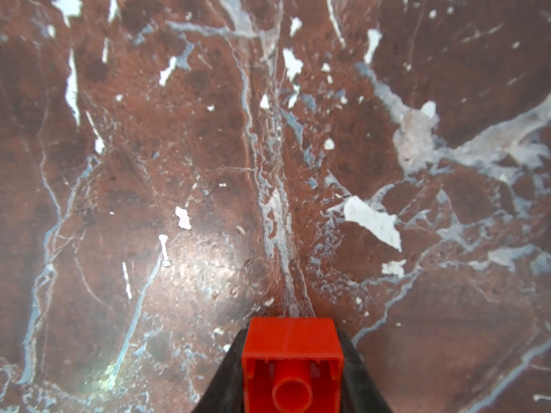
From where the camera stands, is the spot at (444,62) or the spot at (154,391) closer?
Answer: spot at (444,62)
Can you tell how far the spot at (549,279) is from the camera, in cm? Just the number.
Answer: 8.4
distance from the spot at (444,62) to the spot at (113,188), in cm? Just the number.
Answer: 12.9
